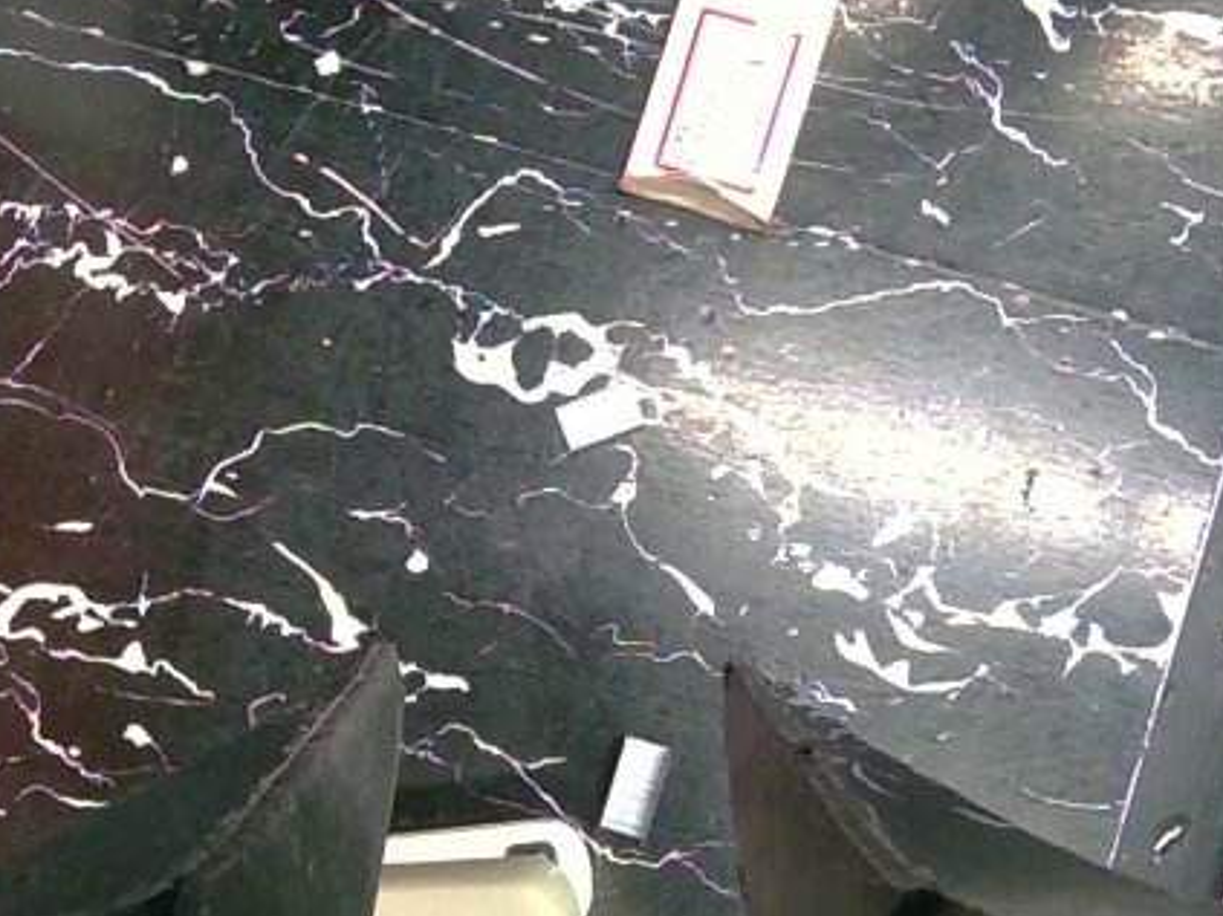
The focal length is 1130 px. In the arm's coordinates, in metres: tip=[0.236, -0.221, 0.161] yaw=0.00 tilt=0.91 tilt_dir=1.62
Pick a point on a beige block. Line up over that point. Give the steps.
Beige block: at (475, 908)
Spot straight below the gripper: (598, 629)
Gap right in the image ≈ -0.025 m
Gap up in the image ≈ -0.060 m
Image right, in the arm's axes = (cos(yaw), sin(yaw)) = (cos(0.00), sin(0.00)) = (1.000, 0.000)
Image up, in the arm's axes = (-sin(yaw), cos(yaw)) = (0.000, 1.000)
Move = gap right × image right + gap up × image up = -0.025 × (1.000, 0.000) + (-0.060) × (0.000, 1.000) = (-0.025, -0.060) m
New position = tip + move = (0.236, -0.221) + (-0.025, -0.060) = (0.211, -0.281) m
Length of the move = √((-0.025)² + (-0.060)²) = 0.065 m
Already lined up (within 0.02 m)? 0.065 ≥ 0.02, so no
